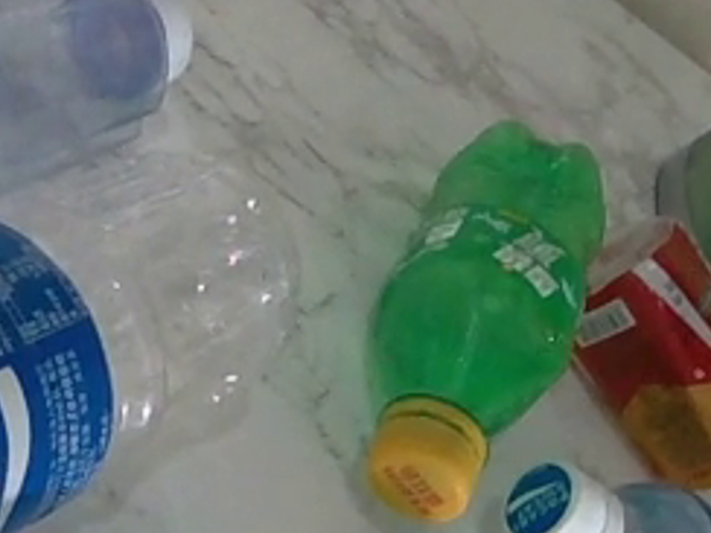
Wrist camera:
### Robot gripper fingers open to 4 cm: is the green bottle at <482, 292> narrow enough to fit between them? Answer yes or no.
no

### For a robot that picked up the red-labelled bottle at <686, 365>, which way would it carry it to reach the green bottle at <482, 292>, left or right in the frame?
left

